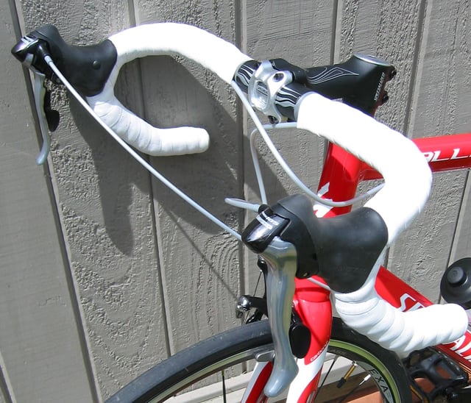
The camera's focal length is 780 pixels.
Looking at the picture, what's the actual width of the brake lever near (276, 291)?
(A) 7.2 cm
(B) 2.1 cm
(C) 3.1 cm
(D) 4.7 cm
B
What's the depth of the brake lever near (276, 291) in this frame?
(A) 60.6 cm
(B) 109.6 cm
A
